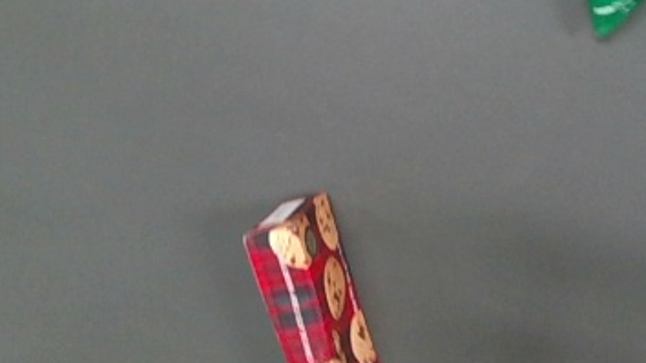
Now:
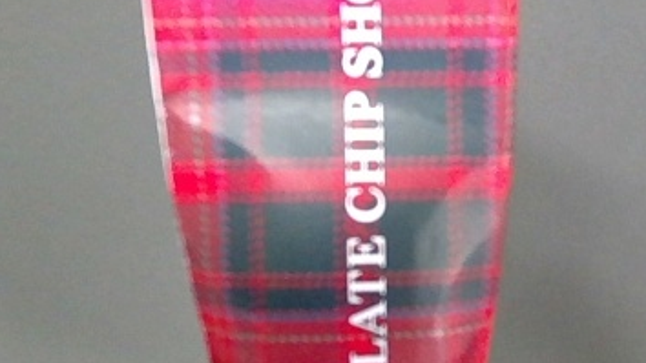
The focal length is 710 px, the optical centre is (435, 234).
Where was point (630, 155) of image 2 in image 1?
[508, 185]
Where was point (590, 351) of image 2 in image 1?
[520, 330]
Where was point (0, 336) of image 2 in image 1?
out of view
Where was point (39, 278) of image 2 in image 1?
out of view
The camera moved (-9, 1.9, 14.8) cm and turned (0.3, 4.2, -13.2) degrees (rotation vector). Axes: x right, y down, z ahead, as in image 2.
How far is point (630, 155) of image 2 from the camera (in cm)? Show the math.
Match in image 1: (508, 185)
Lens distortion: small
Corrected for the turn = (508, 185) rotated by (-0.3, -4.2, 13.2) degrees = (465, 201)
Parallax in x = 465 - 630 = -165 px
Pixels from centre = 465 - 435 = 30 px
Depth = (focal length · move right - pixels from centre · move ahead) / parallax = (710 · (-9) - 30 · 14.8) / (-165) = (-6390 - 444) / (-165) = -6834 / (-165) = 41.4 cm
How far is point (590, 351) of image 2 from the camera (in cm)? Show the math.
Match in image 1: (520, 330)
Lens distortion: small
Corrected for the turn = (520, 330) rotated by (-0.3, -4.2, 13.2) degrees = (444, 344)
Parallax in x = 444 - 590 = -146 px
Pixels from centre = 444 - 435 = 9 px
Depth = (focal length · move right - pixels from centre · move ahead) / parallax = (710 · (-9) - 9 · 14.8) / (-146) = (-6390 - 133.2) / (-146) = -6523.2 / (-146) = 44.7 cm
